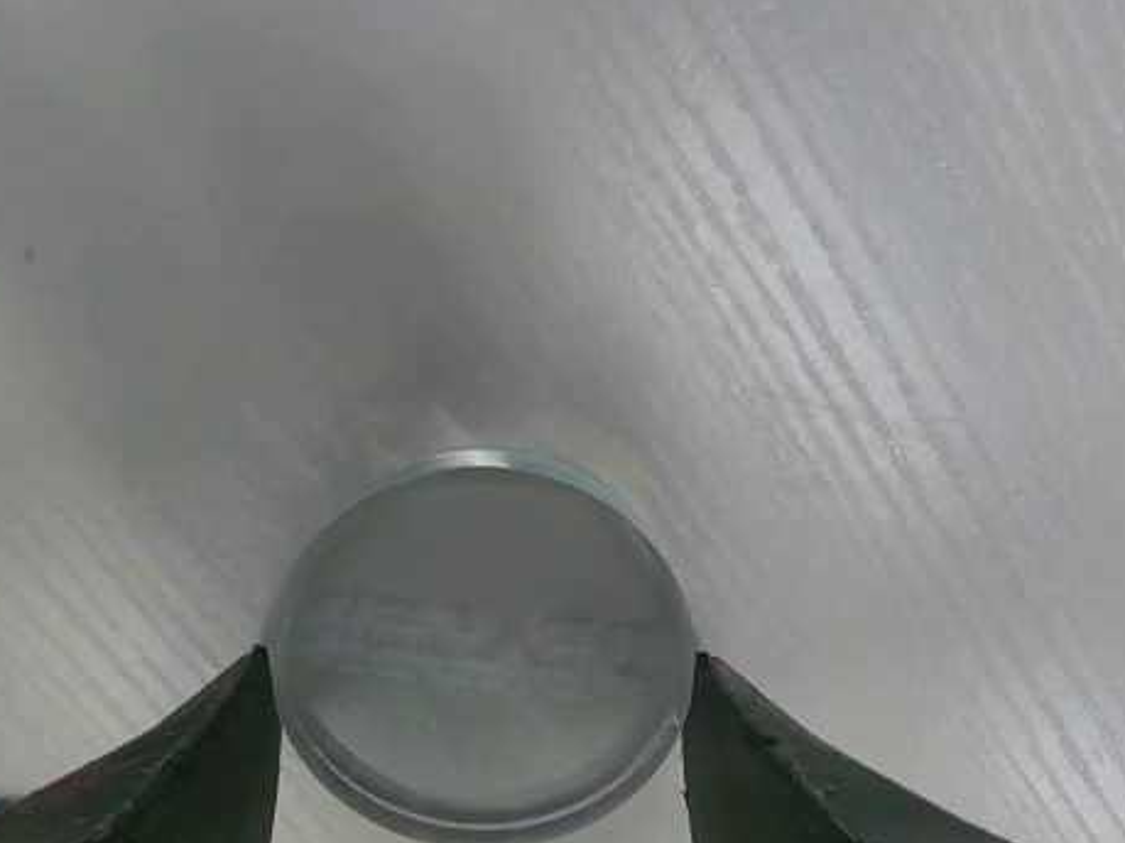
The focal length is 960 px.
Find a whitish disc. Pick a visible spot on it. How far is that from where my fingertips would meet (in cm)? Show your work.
Where the fingertips would meet: pixel (490, 677), depth ~ 14.9 cm
Whitish disc: pixel (479, 608), depth ~ 14.1 cm
Ahead = object depth - fingertip depth = 14.1 - 14.9 = -0.8 cm
Right of the fingertips ~ -0.1 cm
Down from the fingertips ~ -1.1 cm
Distance = sqrt(ahead**2 + right**2 + down**2) = sqrt((-0.8)**2 + (-0.1)**2 + (-1.1)**2) = 1.4 cm
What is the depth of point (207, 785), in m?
0.102
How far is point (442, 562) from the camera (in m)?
0.139
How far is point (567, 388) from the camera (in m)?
0.137
